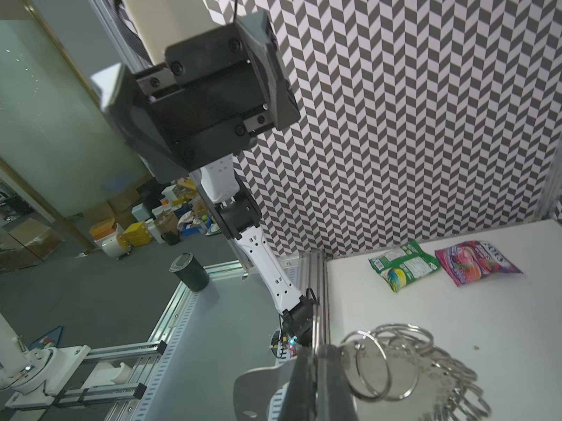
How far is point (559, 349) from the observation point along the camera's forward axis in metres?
0.398

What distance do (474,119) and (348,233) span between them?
1.380 ft

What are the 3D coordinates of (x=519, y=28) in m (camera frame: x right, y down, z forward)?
(0.474, -0.340, 0.435)

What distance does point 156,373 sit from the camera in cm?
67.0

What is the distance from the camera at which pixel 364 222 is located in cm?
71.0

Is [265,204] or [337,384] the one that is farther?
[265,204]

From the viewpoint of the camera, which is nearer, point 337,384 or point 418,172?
point 337,384

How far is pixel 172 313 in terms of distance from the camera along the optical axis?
828 millimetres

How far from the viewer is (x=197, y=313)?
0.793 metres

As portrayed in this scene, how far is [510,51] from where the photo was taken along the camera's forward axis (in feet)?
1.492

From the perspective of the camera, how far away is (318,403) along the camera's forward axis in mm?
65

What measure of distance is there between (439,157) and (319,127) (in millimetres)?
323

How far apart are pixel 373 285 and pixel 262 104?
2.024 feet

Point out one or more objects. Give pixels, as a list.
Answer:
- plate [258,382]

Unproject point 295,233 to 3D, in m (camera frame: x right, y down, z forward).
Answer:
(0.055, 0.071, 0.761)

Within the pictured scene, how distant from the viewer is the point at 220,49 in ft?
0.540

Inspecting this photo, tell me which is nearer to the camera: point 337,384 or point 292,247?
point 337,384

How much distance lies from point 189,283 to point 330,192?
566 millimetres
